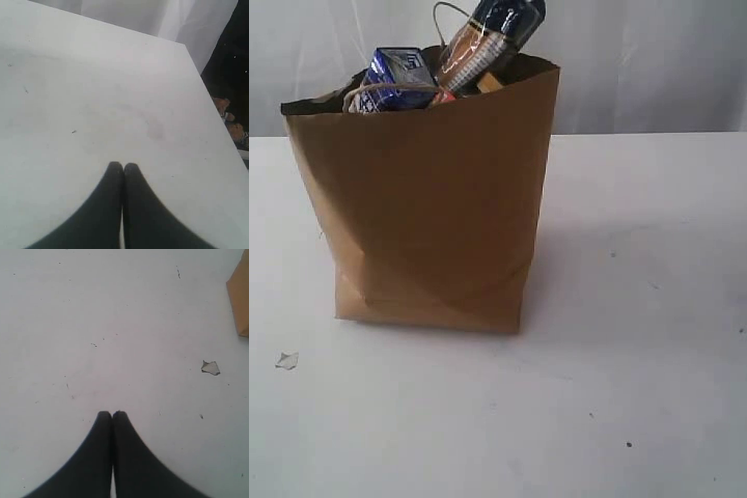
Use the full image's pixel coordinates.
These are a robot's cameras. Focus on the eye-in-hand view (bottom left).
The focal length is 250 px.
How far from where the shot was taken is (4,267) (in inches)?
16.78

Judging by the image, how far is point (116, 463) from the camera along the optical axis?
8.7 centimetres

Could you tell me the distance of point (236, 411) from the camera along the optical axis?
28.4 centimetres

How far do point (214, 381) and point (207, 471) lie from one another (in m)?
0.111

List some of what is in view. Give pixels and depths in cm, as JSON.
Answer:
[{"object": "table", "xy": [47, 326], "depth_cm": 34.1}]

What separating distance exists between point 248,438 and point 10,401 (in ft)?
0.795

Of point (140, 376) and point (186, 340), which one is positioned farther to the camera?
point (186, 340)

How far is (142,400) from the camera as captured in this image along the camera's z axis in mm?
282

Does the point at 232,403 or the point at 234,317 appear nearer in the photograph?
the point at 232,403

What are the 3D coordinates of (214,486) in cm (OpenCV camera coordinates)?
(7.6, 9.7, 23.1)

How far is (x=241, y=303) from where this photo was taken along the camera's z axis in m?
0.341

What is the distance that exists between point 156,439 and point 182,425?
0.032 metres

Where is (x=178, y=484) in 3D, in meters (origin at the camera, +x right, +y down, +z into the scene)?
(0.013, 0.028, 0.067)

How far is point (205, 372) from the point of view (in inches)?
12.51

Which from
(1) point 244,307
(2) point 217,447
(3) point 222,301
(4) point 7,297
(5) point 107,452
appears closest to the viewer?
(5) point 107,452

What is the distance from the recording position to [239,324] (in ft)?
1.118

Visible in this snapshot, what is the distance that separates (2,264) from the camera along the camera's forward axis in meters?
0.432

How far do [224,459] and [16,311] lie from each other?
0.317m
